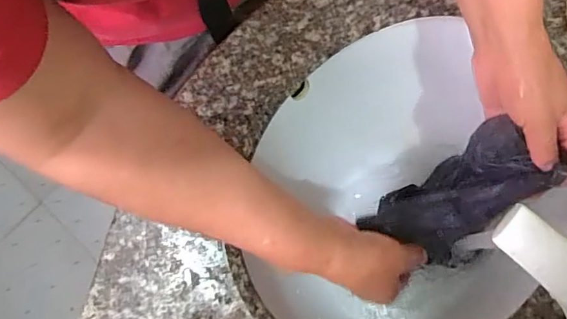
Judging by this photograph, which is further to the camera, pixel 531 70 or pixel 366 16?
pixel 366 16

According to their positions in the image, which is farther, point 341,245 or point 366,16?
point 366,16

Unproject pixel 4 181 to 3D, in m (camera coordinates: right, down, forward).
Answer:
(-0.686, 0.053, 1.242)

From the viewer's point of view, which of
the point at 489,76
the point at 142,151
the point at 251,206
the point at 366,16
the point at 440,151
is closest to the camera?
the point at 142,151

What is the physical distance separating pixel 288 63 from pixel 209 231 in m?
0.189

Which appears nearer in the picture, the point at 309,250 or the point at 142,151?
the point at 142,151

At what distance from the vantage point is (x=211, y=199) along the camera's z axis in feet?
1.114

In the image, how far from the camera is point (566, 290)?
1.147ft

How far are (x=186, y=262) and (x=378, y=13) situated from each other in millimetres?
295

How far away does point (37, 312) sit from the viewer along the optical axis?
1148 mm

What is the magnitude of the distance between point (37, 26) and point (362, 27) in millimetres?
308

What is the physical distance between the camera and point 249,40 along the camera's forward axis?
476 millimetres

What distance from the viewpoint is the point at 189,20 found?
46.7 cm

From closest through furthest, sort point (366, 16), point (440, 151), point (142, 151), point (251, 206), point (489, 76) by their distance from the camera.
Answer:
1. point (142, 151)
2. point (251, 206)
3. point (489, 76)
4. point (366, 16)
5. point (440, 151)

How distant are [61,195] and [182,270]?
90.4 cm

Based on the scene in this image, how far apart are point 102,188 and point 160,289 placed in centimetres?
13.6

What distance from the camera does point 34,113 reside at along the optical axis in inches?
11.20

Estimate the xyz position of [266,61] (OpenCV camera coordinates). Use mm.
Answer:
(-16, -96, 468)

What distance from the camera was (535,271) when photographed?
0.353 metres

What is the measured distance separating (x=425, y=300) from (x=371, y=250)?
172 mm

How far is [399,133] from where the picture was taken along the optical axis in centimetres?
55.5

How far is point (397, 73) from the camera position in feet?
1.733

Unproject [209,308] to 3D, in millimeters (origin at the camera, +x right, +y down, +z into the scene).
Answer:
(-60, 122, 412)
